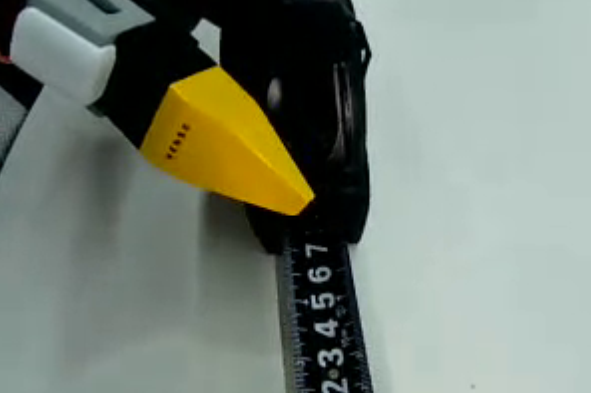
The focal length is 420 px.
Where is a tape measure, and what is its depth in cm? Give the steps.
Pixel: (326, 360)
Opposite edges: (283, 351), (362, 338)
Apparent span = sqrt((362 - 283)^2 + (351 - 338)^2) = 80 px
Actual span ≈ 2.5 cm
Distance = focal length * actual span / apparent span = 420 * 2.5 / 80 = 13.1 cm
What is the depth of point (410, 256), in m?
0.160
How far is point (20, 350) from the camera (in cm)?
14.2
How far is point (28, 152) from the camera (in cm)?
21.0
